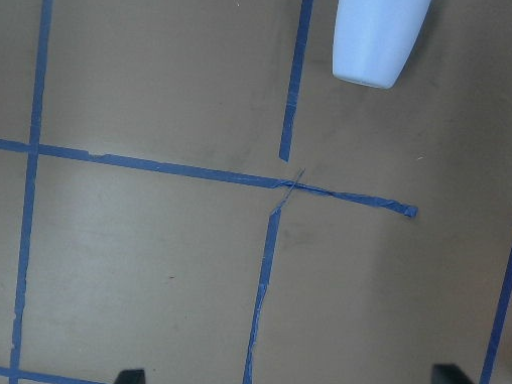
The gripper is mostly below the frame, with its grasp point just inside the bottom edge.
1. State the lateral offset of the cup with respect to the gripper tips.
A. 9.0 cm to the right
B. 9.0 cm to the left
A
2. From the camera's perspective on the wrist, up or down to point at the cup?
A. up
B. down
A
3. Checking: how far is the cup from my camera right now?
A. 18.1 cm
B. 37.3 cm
B
